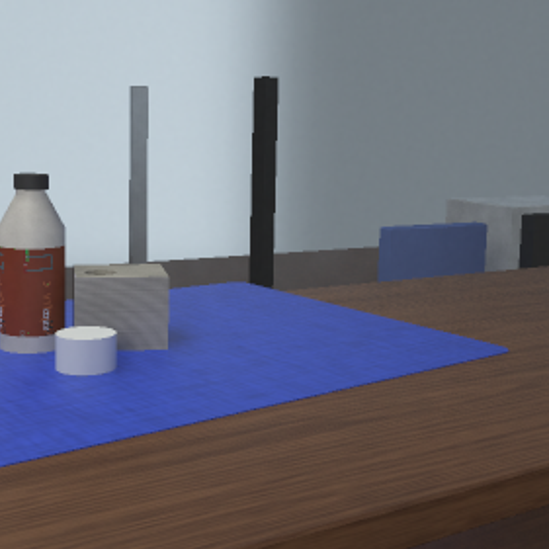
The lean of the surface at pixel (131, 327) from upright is 0 deg.
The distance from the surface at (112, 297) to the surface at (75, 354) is 89 millimetres.
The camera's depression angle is 9 deg.
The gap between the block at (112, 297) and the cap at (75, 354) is 28 millimetres.
